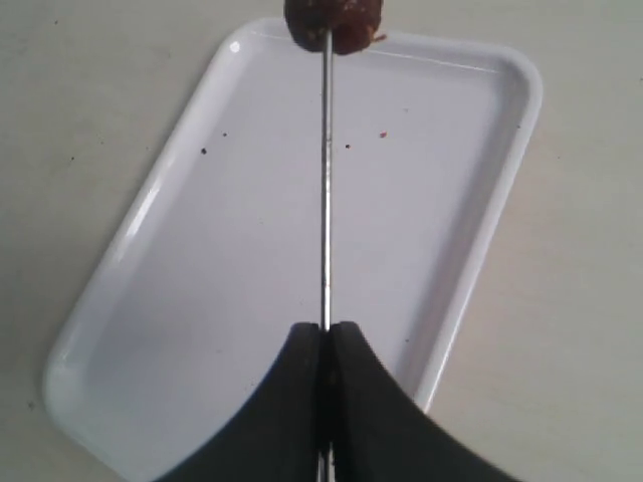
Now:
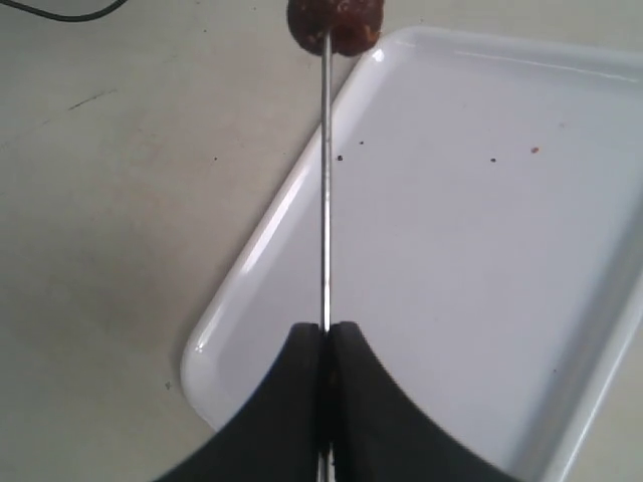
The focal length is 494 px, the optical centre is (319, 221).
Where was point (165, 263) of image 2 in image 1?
[21, 274]
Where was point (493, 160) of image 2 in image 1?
[348, 146]
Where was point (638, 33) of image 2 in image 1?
[467, 23]
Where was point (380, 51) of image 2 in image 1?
[236, 42]
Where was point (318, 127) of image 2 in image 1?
[179, 119]
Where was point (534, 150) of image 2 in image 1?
[383, 134]
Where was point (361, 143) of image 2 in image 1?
[224, 134]
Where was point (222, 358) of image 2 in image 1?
[88, 369]
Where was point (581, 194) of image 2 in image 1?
[423, 173]
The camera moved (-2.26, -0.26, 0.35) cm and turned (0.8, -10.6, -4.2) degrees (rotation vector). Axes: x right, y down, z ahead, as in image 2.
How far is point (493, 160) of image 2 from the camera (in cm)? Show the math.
Same point in image 1: (348, 146)
Lens distortion: small
Without the rotation = (348, 146) rotated by (-0.8, 10.6, 4.2) degrees = (447, 157)
Parallax in x = 447 - 493 = -46 px
Pixels from centre = 447 - 319 = 128 px
Depth = (focal length · move right - pixels from centre · move ahead) / parallax = (494 · (-2.26) - 128 · 0.35) / (-46) = (-1116.44 - 44.8) / (-46) = -1161.24 / (-46) = 25.2 cm
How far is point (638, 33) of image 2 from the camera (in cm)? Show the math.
Same point in image 1: (467, 23)
Lens distortion: small
Without the rotation = (467, 23) rotated by (-0.8, 10.6, 4.2) degrees = (588, 31)
Parallax in x = 588 - 638 = -50 px
Pixels from centre = 588 - 319 = 269 px
Depth = (focal length · move right - pixels from centre · move ahead) / parallax = (494 · (-2.26) - 269 · 0.35) / (-50) = (-1116.44 - 94.15) / (-50) = -1210.59 / (-50) = 24.2 cm
